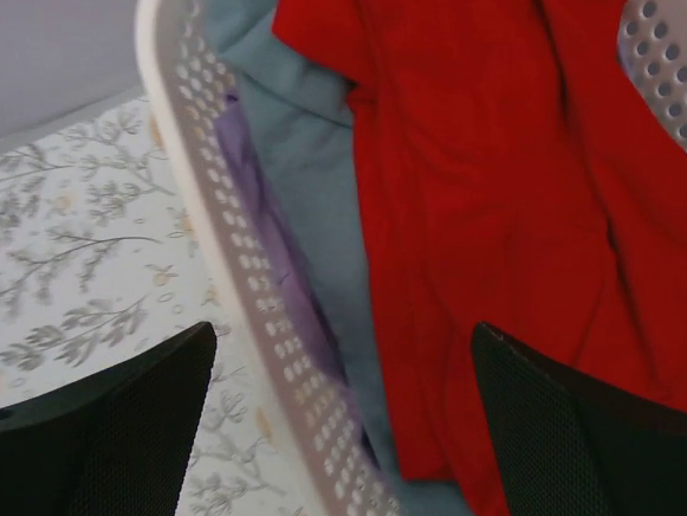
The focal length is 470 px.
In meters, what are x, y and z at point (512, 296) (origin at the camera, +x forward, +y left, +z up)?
(0.201, -0.074, -0.017)

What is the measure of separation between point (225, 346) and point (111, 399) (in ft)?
0.69

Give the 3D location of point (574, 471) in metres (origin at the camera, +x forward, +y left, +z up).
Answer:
(0.082, -0.042, -0.039)

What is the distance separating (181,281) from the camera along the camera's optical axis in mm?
300

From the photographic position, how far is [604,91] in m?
0.20

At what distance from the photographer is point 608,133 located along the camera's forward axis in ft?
0.67

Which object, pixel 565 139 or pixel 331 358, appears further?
pixel 331 358

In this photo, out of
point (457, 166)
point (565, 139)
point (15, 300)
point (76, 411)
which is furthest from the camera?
point (15, 300)

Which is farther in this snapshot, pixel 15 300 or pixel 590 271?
pixel 15 300

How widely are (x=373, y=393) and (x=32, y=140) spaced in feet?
0.95

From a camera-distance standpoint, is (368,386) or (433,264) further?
(368,386)

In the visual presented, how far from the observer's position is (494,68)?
0.20m

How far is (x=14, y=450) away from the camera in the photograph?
6.1 cm

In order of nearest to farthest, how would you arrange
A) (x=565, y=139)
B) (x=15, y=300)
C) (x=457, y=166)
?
(x=457, y=166)
(x=565, y=139)
(x=15, y=300)

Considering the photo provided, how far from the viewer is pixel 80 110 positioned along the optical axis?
322 millimetres

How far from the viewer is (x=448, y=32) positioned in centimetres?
19.0

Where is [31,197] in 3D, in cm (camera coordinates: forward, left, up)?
(31.8, 21.4, 4.2)

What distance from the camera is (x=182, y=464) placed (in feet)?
0.39

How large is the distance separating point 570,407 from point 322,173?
181mm

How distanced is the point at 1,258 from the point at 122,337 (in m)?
0.10

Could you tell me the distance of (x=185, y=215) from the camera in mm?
305

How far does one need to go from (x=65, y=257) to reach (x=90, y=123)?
0.09 m

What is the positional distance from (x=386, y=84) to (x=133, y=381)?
6.05 inches
